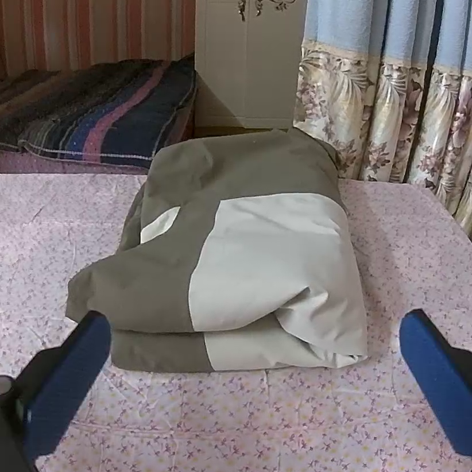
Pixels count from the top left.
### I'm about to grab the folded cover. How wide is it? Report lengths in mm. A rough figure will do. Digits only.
234

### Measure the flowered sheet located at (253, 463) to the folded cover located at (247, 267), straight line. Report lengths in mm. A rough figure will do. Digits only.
164

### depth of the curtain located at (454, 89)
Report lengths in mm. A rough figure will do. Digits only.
555

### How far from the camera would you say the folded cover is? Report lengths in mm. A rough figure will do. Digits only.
282

